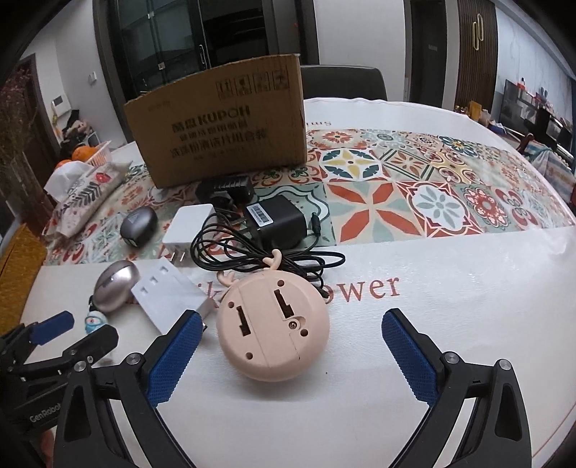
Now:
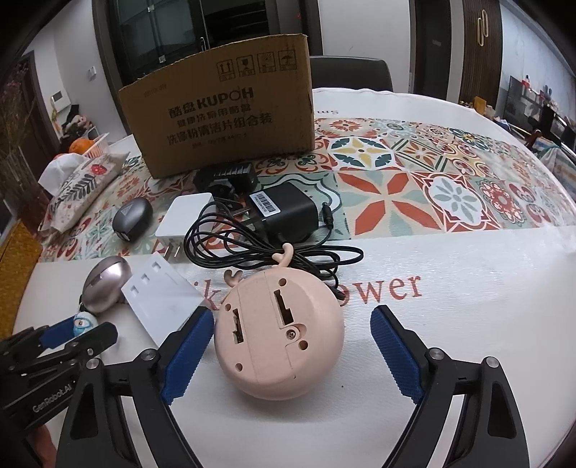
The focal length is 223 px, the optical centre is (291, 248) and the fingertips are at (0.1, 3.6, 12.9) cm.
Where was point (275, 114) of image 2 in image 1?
[270, 130]
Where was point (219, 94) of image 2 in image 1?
[218, 111]
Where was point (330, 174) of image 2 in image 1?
[320, 185]
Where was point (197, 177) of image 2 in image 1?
[199, 189]
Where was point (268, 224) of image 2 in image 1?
[262, 233]
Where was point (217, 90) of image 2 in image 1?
[216, 108]
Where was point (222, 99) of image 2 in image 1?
[221, 116]
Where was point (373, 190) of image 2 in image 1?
[359, 200]
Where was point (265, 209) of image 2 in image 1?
[260, 220]
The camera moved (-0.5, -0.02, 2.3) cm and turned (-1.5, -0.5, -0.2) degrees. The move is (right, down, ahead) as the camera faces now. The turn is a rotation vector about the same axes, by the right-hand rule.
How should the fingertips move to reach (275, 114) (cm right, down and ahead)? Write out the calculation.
Same point in image 1: (270, 130)
Lens distortion: too large to triangulate
Depth by eye ≈ 20.9 cm
Right of the camera ≈ -1.7 cm
Down from the camera ≈ -14.4 cm
Offset = (right, down, depth) - fingertips = (-1.7, -14.4, 20.9) - (0.1, 3.6, 12.9) = (-1.8, -18.0, 8.0) cm
Between the fingers? no
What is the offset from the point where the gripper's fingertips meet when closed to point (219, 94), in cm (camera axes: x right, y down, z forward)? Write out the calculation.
Same point in image 1: (218, 111)
Lens distortion: too large to triangulate
Depth by eye ≈ 18.3 cm
Right of the camera ≈ -7.5 cm
Down from the camera ≈ -16.1 cm
Offset = (right, down, depth) - fingertips = (-7.5, -16.1, 18.3) - (0.1, 3.6, 12.9) = (-7.6, -19.7, 5.4) cm
Between the fingers? no
